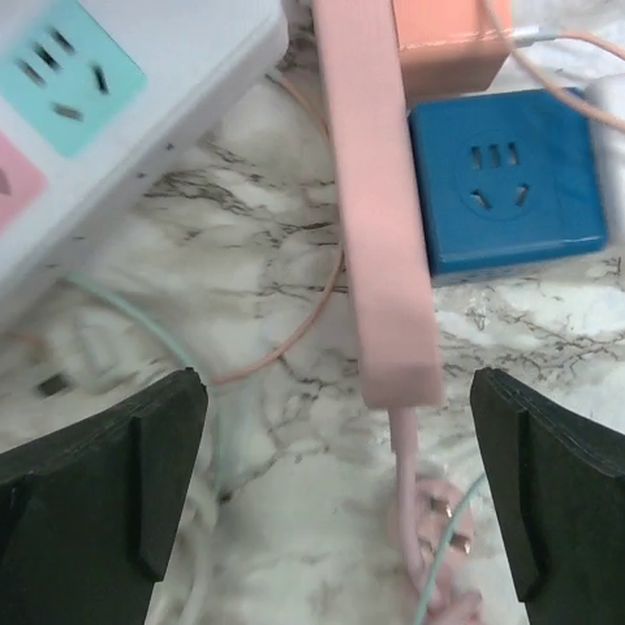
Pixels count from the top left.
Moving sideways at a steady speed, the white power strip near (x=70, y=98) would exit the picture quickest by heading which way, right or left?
left
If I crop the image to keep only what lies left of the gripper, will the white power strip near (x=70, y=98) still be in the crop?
yes
